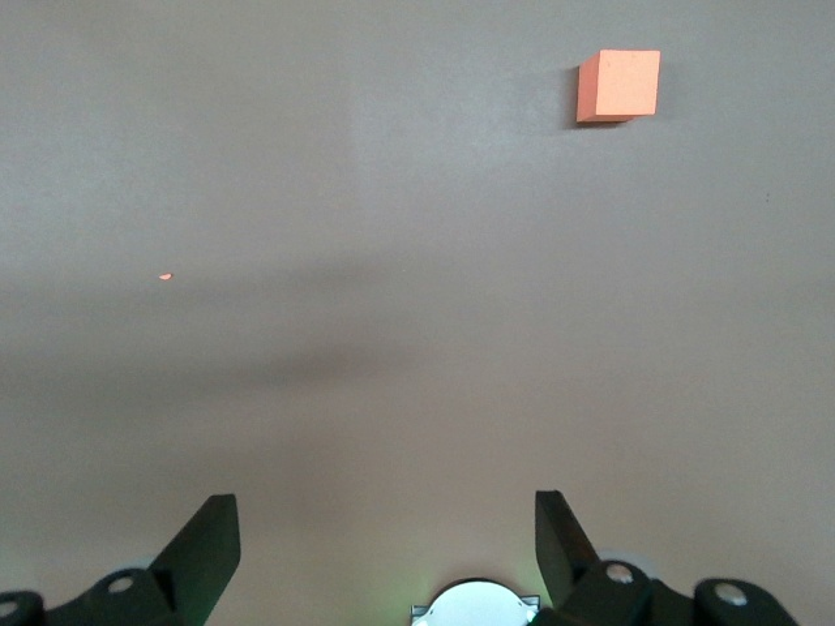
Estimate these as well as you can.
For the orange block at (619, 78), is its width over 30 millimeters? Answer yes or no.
Yes
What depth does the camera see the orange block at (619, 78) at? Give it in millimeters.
497 millimeters.
